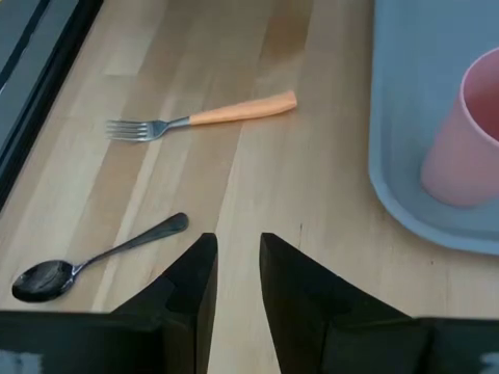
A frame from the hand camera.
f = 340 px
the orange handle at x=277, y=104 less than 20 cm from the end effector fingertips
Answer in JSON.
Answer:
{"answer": false}
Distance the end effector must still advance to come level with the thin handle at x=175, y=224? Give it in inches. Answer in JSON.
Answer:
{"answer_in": 7.7}
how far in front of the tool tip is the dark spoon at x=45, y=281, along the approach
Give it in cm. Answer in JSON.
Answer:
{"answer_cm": 16.5}
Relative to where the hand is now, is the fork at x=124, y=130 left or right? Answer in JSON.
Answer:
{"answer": "left"}
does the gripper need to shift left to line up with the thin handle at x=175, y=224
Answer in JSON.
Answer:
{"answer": true}
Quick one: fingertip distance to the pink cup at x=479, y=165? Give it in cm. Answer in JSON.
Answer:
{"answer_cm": 19.2}
